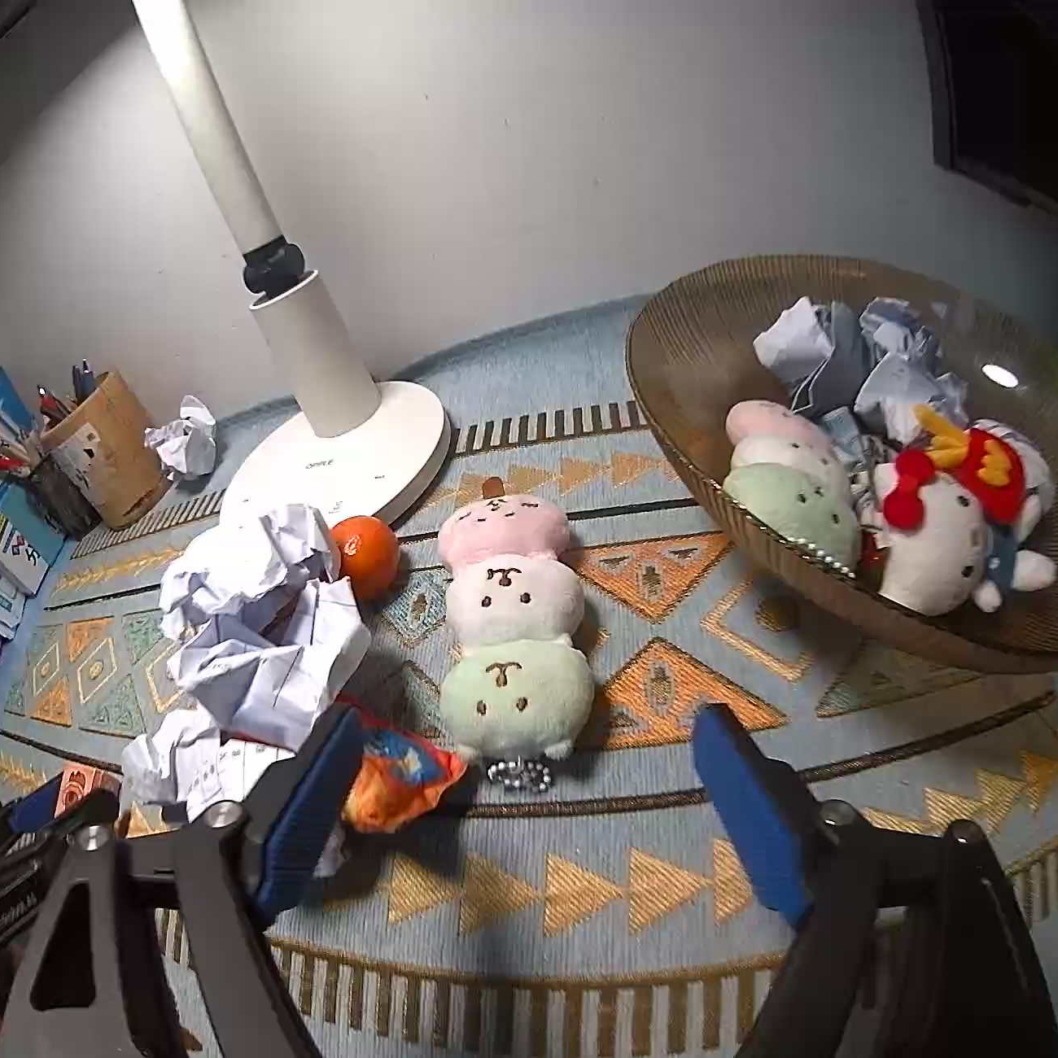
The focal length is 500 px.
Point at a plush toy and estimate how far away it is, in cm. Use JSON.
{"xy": [783, 497], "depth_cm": 13.7}
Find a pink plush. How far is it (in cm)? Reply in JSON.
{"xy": [479, 531], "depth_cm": 19.6}
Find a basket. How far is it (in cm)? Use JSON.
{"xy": [692, 361], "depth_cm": 22.4}
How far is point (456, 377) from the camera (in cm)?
33.1
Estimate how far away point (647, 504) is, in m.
0.23
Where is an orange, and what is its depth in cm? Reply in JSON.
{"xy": [366, 545], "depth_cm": 21.0}
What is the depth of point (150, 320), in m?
0.28
